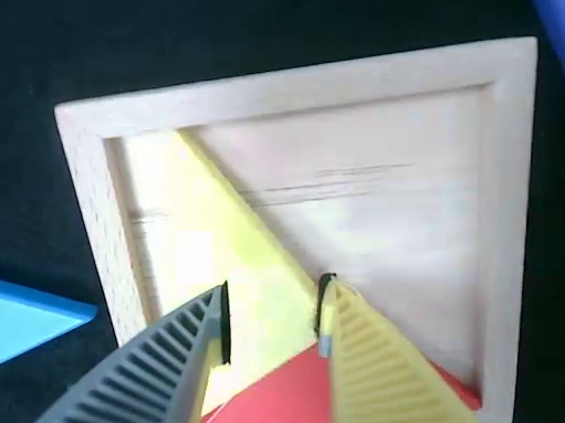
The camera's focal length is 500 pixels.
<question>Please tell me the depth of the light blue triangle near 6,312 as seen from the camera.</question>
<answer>0.142 meters.</answer>
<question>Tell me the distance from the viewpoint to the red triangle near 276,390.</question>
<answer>0.156 meters.</answer>
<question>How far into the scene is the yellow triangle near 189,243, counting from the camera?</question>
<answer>0.140 meters.</answer>
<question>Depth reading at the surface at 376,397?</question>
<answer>0.090 meters.</answer>
